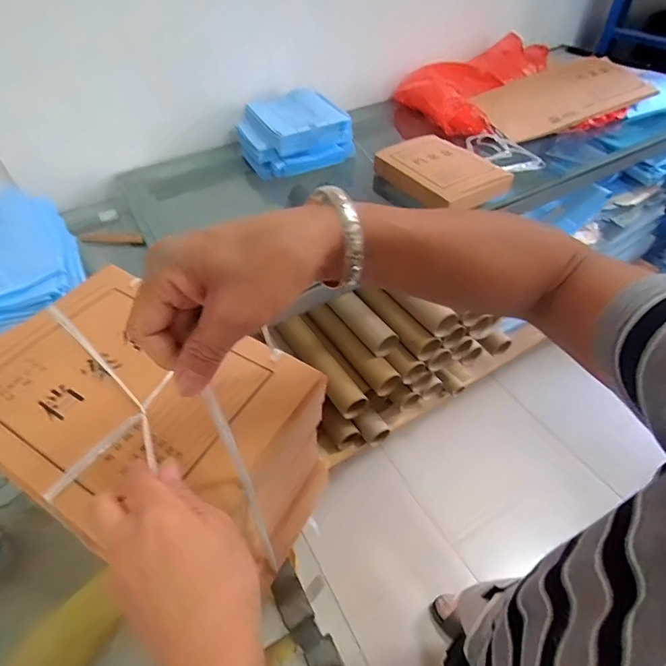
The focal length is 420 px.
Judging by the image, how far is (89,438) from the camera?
0.360 meters

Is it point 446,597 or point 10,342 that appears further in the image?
point 446,597

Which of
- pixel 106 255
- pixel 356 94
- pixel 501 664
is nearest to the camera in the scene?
pixel 501 664

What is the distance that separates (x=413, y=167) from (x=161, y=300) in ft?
3.508

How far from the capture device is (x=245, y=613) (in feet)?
0.811

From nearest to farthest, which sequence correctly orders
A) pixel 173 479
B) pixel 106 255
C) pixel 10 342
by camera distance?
1. pixel 173 479
2. pixel 10 342
3. pixel 106 255

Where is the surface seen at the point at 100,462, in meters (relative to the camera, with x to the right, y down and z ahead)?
(-0.192, 0.107, 0.345)

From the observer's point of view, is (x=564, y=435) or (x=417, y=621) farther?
(x=564, y=435)

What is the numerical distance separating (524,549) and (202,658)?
1.809 metres

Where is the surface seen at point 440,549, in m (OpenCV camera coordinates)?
(0.350, 0.704, 1.362)

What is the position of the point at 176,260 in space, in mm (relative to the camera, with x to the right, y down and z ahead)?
(-81, -38, 217)

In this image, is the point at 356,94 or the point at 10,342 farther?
the point at 356,94

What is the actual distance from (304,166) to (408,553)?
4.159ft

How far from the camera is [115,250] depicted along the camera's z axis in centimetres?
112.6

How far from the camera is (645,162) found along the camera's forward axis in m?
1.419

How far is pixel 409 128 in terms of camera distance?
1615 mm

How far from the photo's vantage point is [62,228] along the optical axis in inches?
41.84

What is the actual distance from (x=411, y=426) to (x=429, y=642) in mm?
674

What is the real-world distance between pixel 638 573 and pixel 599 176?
1.427m

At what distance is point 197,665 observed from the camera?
22.6 centimetres

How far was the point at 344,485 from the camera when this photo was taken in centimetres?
146.9

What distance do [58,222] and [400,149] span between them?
3.018 ft

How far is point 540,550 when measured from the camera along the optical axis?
5.477ft
